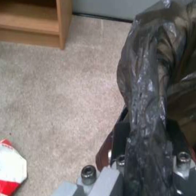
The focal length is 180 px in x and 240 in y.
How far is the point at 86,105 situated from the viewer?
75.1cm

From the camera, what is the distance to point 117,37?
110.0 centimetres

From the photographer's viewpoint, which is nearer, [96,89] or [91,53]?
[96,89]

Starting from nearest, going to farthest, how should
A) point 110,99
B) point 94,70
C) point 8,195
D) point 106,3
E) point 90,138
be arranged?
point 8,195 → point 90,138 → point 110,99 → point 94,70 → point 106,3

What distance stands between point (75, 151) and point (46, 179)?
109 millimetres

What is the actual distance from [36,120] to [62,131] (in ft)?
0.342

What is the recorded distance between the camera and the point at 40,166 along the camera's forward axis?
1.925ft

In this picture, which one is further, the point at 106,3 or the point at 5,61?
the point at 106,3

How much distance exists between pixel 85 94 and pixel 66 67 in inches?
6.67

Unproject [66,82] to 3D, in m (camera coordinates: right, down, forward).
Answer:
(-0.133, -0.051, 0.831)

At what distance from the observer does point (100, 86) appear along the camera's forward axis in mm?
826

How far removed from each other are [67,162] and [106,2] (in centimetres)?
87.2

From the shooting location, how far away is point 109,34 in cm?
110.8

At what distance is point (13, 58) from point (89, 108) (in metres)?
0.422

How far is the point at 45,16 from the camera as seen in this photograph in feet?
3.378

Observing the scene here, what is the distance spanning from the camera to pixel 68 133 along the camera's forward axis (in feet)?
2.179

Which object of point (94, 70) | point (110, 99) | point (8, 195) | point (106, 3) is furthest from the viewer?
point (106, 3)

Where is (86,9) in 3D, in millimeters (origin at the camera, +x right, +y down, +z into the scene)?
(-69, -432, 1227)

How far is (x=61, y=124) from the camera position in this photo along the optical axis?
0.690 m

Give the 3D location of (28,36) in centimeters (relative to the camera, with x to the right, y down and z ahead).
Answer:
(-33.9, -22.8, 97.5)

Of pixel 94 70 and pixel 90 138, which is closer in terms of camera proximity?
pixel 90 138

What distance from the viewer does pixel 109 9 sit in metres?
1.212

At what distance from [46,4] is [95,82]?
521mm
